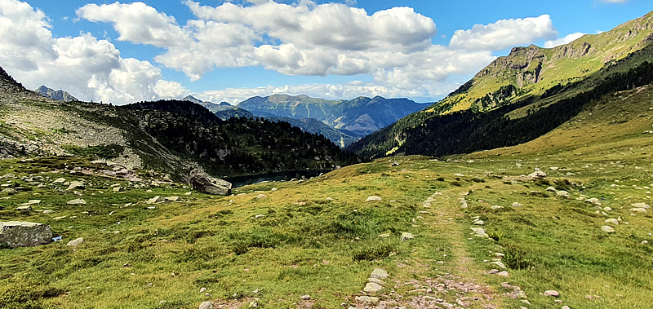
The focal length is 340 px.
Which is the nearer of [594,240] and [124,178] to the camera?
[594,240]

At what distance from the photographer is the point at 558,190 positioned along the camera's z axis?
3500 centimetres

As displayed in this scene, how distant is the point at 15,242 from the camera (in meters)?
17.2

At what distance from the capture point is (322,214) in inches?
969

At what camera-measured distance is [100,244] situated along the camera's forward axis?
1850 centimetres

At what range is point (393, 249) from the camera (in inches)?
715

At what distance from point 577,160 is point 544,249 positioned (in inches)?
2193

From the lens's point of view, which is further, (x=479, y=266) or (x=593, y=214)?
(x=593, y=214)

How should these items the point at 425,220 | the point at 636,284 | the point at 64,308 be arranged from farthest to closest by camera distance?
the point at 425,220 > the point at 636,284 > the point at 64,308

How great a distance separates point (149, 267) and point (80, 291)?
2.97m

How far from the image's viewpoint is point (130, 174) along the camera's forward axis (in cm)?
4821

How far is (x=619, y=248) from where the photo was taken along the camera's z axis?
57.7ft

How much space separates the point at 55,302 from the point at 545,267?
64.5ft

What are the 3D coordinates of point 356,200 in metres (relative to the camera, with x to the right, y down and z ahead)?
(2.27, 3.90, 28.38)

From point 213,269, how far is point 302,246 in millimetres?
5319

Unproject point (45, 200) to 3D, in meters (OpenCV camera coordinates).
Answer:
(-24.47, 4.00, 27.75)

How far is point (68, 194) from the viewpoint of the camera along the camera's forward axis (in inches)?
1207

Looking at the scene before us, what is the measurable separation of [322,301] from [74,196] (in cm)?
3038

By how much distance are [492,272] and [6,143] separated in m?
94.3

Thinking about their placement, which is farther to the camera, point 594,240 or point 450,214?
point 450,214

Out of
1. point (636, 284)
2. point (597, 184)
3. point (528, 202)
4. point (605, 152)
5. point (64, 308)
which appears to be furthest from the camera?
point (605, 152)

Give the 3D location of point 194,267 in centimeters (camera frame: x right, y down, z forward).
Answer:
(-629, 531, 1557)

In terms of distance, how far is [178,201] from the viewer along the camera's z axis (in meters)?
34.6
